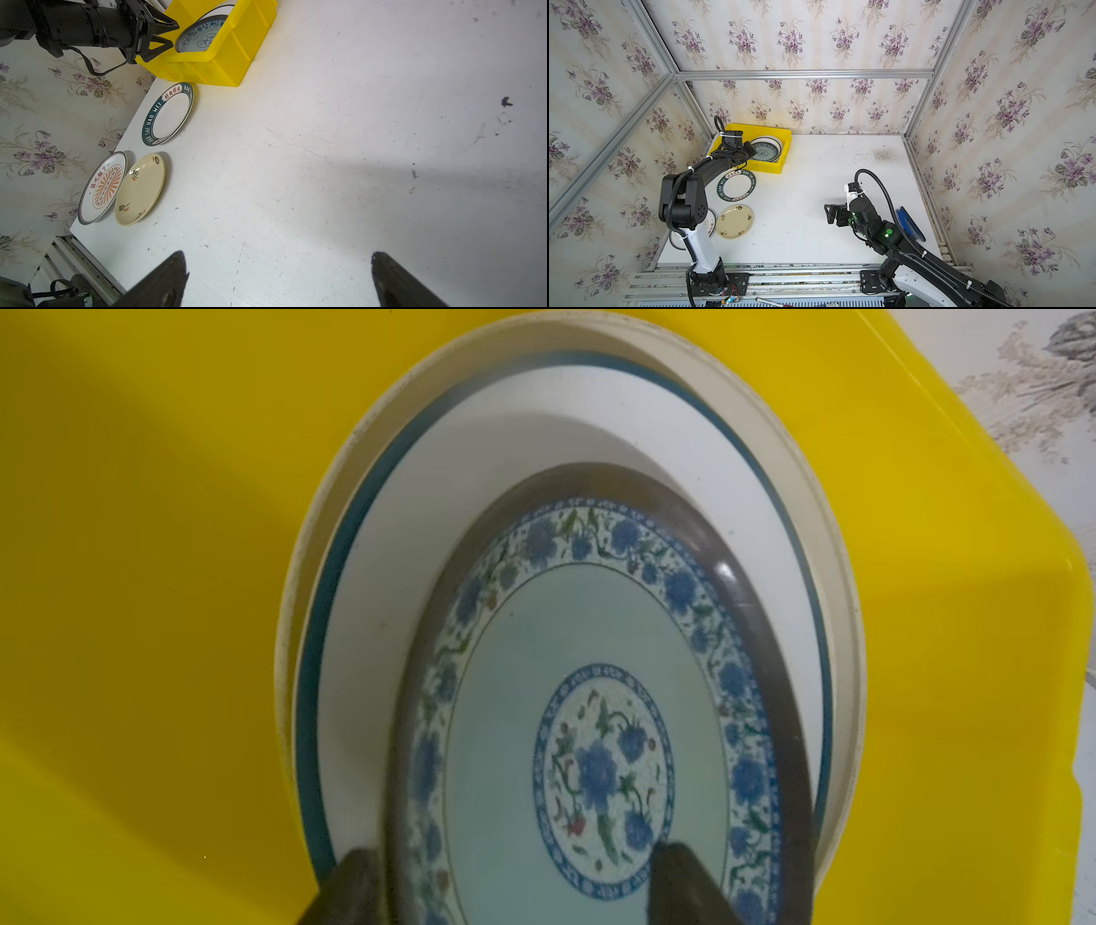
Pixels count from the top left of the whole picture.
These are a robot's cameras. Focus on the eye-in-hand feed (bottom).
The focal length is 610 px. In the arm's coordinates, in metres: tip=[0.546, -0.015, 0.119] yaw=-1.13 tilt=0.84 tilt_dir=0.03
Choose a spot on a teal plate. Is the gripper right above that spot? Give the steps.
Teal plate: pixel (585, 751)
Spot straight below the gripper: (377, 809)
Offset right in the picture ≈ 0.047 m
Offset up in the picture ≈ 0.017 m
Picture right, in the arm's axes = (cos(yaw), sin(yaw)) = (cos(-1.13), sin(-1.13)) = (0.427, -0.904)
Picture up, in the arm's axes = (-sin(yaw), cos(yaw)) = (0.904, 0.427)
Move = offset right × picture right + offset up × picture up = 0.047 × (0.427, -0.904) + 0.017 × (0.904, 0.427) = (0.035, -0.035) m
Goal = tip + move = (0.546, -0.015) + (0.035, -0.035) = (0.581, -0.050) m
Distance to move = √(0.035² + (-0.035)²) = 0.049 m
Lined up (within 0.02 m)? 0.049 ≥ 0.02, so no
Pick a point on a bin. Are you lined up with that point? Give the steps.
Bin: pixel (45, 379)
Spot straight below the gripper: (377, 809)
Offset right in the picture ≈ -0.100 m
Offset up in the picture ≈ 0.110 m
Picture right, in the arm's axes = (cos(yaw), sin(yaw)) = (cos(-1.13), sin(-1.13)) = (0.427, -0.904)
Picture up, in the arm's axes = (-sin(yaw), cos(yaw)) = (0.904, 0.427)
Move = offset right × picture right + offset up × picture up = -0.100 × (0.427, -0.904) + 0.110 × (0.904, 0.427) = (0.057, 0.137) m
Goal = tip + move = (0.546, -0.015) + (0.057, 0.137) = (0.603, 0.122) m
Distance to move = √(0.057² + 0.137²) = 0.148 m
Lined up (within 0.02 m)? 0.148 ≥ 0.02, so no
